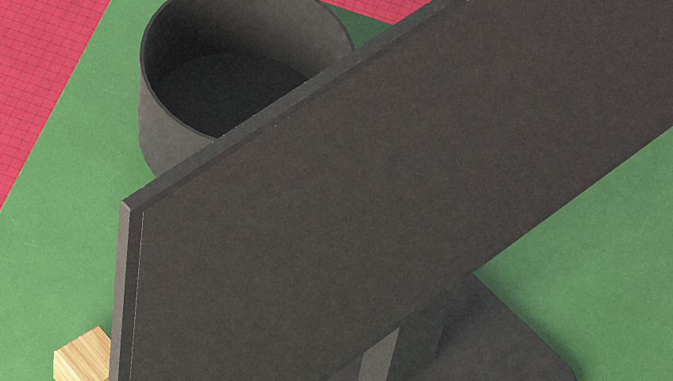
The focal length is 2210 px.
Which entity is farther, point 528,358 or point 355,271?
point 528,358

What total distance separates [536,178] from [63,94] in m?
0.456

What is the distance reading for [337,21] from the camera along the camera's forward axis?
5.741 feet

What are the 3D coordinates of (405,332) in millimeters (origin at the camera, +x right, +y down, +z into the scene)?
(49, 102, 1584)

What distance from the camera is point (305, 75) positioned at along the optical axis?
182.9cm

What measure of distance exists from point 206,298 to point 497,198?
0.995ft

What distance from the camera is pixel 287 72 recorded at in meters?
1.831

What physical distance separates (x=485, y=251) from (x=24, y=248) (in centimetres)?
37.8

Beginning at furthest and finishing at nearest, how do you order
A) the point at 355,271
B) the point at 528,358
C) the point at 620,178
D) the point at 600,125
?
the point at 620,178 > the point at 528,358 > the point at 600,125 > the point at 355,271

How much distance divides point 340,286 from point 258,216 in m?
0.180

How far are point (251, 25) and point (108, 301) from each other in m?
0.272

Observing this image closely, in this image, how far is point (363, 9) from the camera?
2.937 metres

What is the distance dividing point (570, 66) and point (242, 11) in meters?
0.446

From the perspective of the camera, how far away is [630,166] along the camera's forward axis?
1.821 metres

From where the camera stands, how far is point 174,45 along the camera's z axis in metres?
1.793

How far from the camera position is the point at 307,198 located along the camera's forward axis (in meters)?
1.261

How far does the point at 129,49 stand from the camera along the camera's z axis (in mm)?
1831

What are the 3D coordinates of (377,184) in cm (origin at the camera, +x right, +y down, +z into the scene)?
(2.4, -0.4, 132.2)

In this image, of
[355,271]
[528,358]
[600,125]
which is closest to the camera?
[355,271]

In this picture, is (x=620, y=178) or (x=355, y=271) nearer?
(x=355, y=271)

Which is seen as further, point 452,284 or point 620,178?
point 620,178

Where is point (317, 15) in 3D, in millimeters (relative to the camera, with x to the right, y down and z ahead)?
(-15, -140, 1769)

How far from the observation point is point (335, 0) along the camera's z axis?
2940 mm
